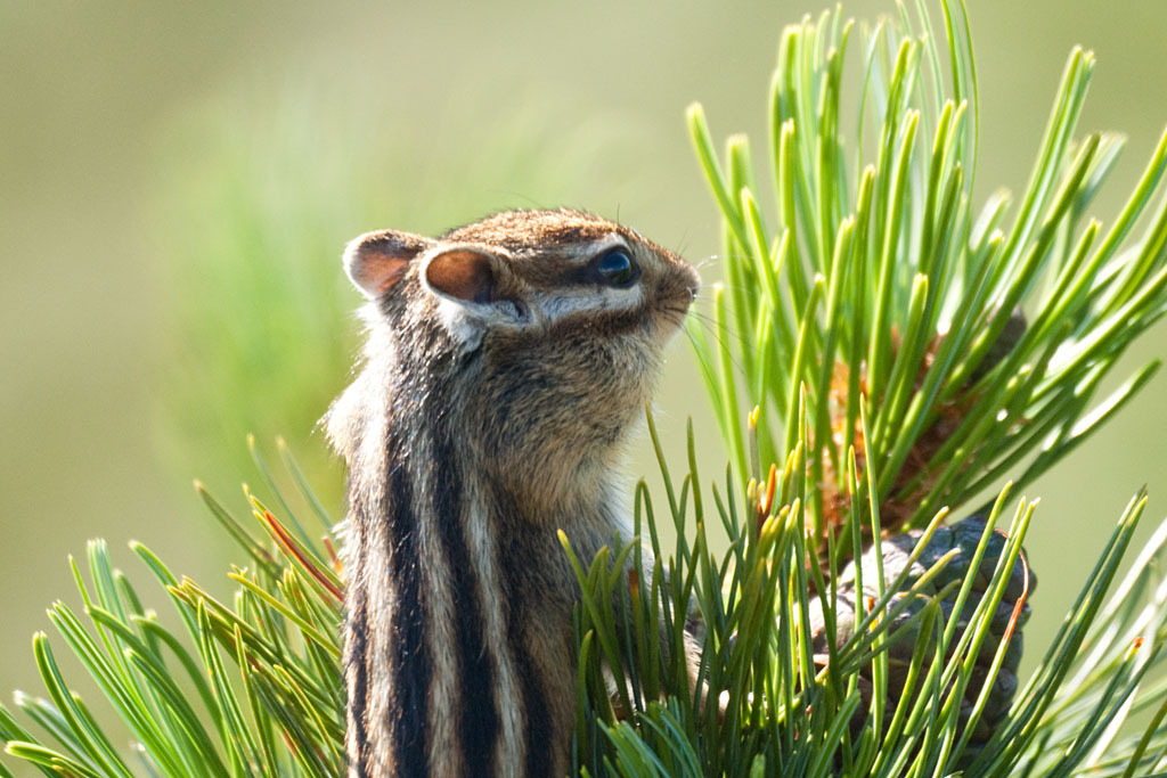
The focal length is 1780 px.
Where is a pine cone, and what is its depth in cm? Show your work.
Position in the image: (911, 631)
Edges: (853, 562), (1020, 660)
Apparent span = sqrt((1020 - 853)^2 + (660 - 562)^2) = 194 px
Actual span ≈ 2.5 cm
Distance from the camera = focal length * actual span / apparent span = 1780 * 2.5 / 194 = 22.9 cm
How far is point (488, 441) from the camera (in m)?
0.274
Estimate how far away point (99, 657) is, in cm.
23.0
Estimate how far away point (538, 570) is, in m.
0.254
